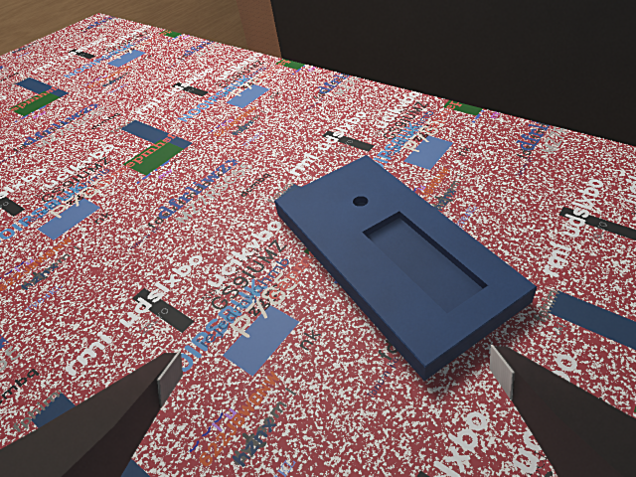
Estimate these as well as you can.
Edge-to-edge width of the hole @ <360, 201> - 1.0 centimetres
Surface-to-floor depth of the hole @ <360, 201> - 0.5 centimetres
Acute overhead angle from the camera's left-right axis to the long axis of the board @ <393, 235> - 58°
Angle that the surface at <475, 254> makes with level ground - 0°
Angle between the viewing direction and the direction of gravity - 44°
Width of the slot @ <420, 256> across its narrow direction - 2.8 centimetres
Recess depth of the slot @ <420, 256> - 0.6 centimetres
